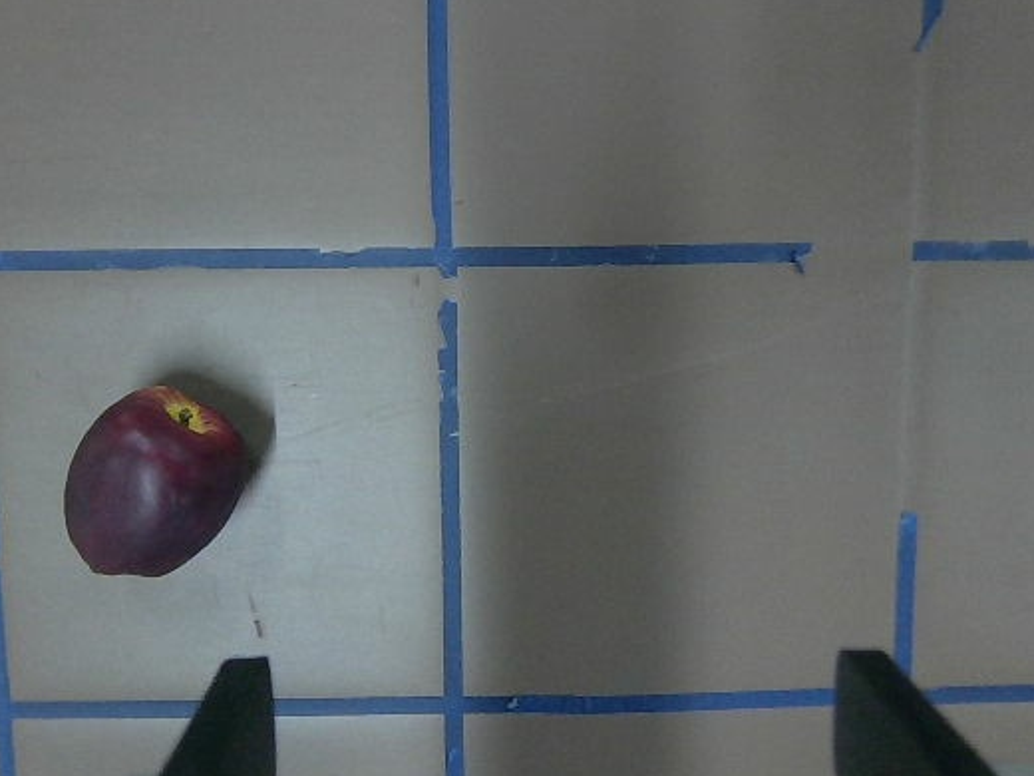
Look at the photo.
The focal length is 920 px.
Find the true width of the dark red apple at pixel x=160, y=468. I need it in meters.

0.087

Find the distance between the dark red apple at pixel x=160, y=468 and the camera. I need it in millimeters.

411

